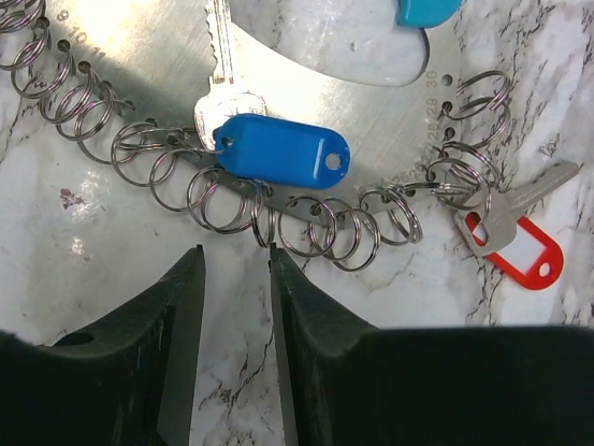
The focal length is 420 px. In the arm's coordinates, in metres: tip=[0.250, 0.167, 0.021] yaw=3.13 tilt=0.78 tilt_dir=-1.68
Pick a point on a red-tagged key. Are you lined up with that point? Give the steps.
Red-tagged key: at (520, 236)
Going straight down, the gripper lands at: (234, 252)
Offset right in the image ≈ 0.114 m
Offset up in the image ≈ 0.002 m
Image right, in the arm's axes = (cos(yaw), sin(yaw)) = (cos(3.13), sin(3.13)) = (-1.000, 0.012)
Image up, in the arm's axes = (-sin(yaw), cos(yaw)) = (-0.012, -1.000)
Move = offset right × image right + offset up × image up = 0.114 × (-1.000, 0.012) + 0.002 × (-0.012, -1.000) = (-0.114, -0.001) m
Goal = tip + move = (0.250, 0.167) + (-0.114, -0.001) = (0.136, 0.166) m
Length of the move = √((-0.114)² + (-0.001)²) = 0.114 m
Lined up (within 0.02 m)? 0.114 ≥ 0.02, so no
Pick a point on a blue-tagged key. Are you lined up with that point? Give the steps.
Blue-tagged key: at (281, 149)
Going straight down, the gripper lands at: (234, 252)
Offset right in the image ≈ 0.017 m
Offset up in the image ≈ 0.037 m
Image right, in the arm's axes = (cos(yaw), sin(yaw)) = (cos(3.13), sin(3.13)) = (-1.000, 0.012)
Image up, in the arm's axes = (-sin(yaw), cos(yaw)) = (-0.012, -1.000)
Move = offset right × image right + offset up × image up = 0.017 × (-1.000, 0.012) + 0.037 × (-0.012, -1.000) = (-0.017, -0.037) m
Goal = tip + move = (0.250, 0.167) + (-0.017, -0.037) = (0.233, 0.130) m
Length of the move = √((-0.017)² + (-0.037)²) = 0.041 m
Lined up (within 0.02 m)? 0.041 ≥ 0.02, so no
